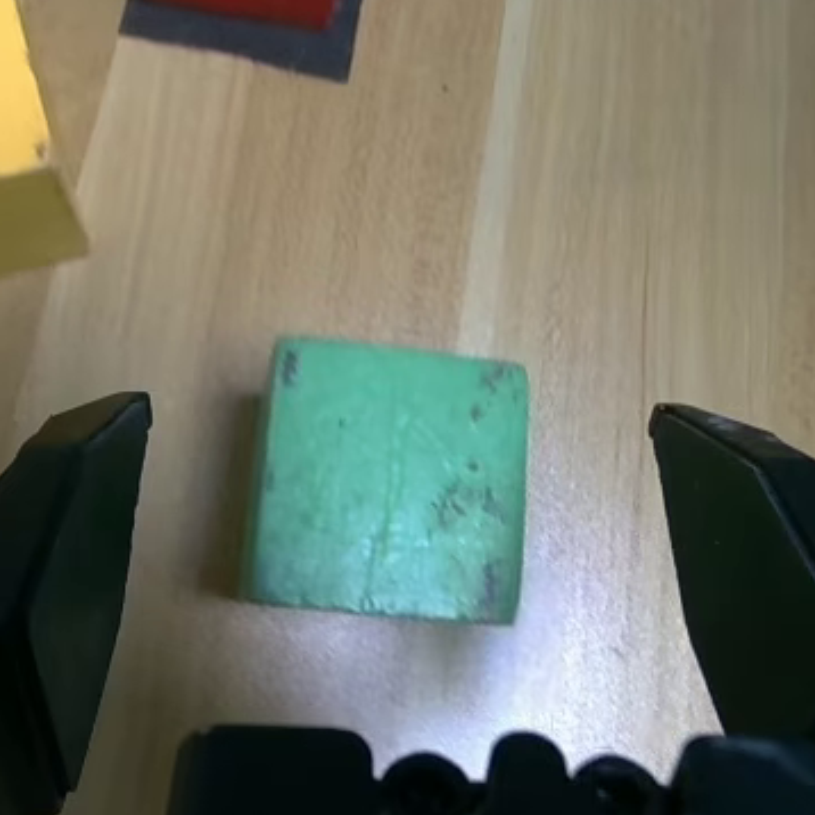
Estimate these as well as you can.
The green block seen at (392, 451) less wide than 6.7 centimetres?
yes
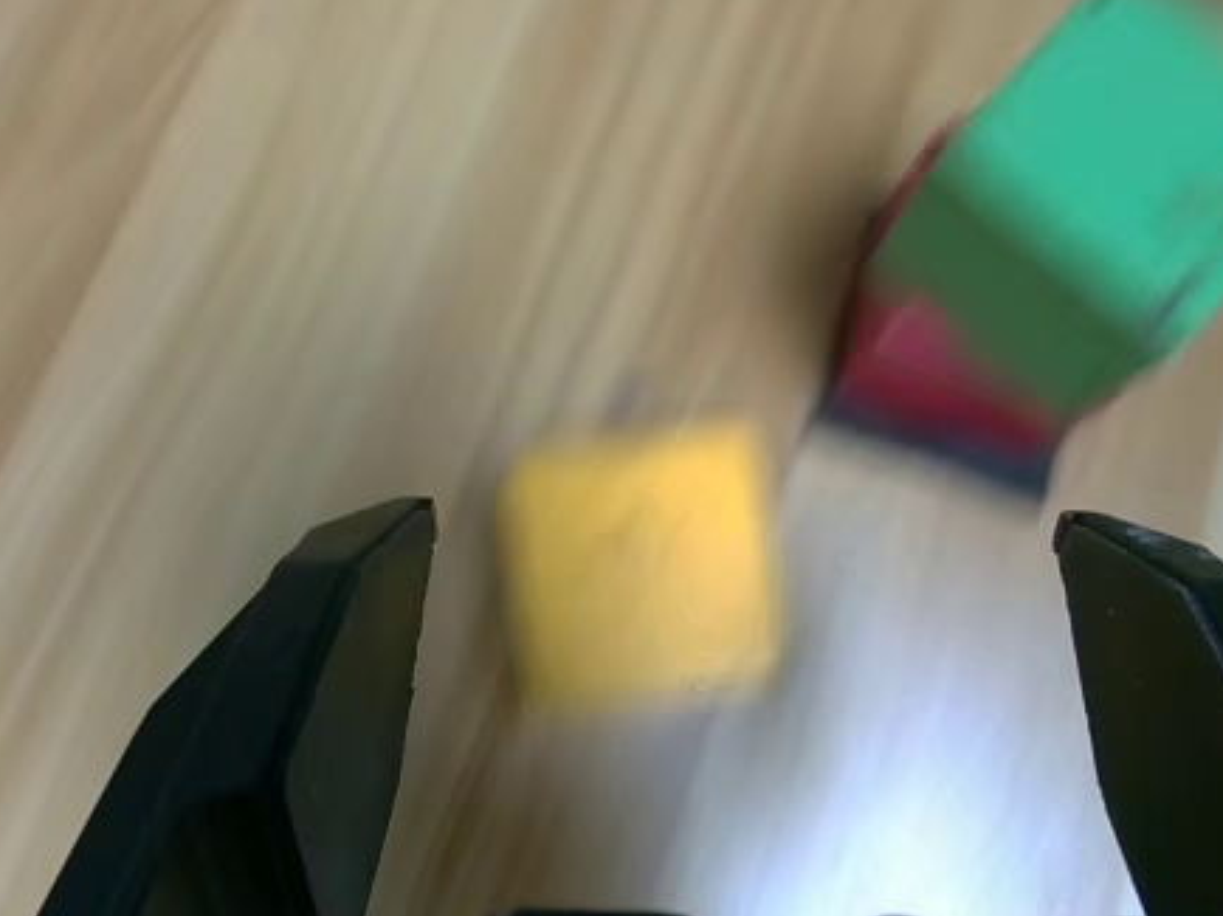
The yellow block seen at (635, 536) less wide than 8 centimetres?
yes
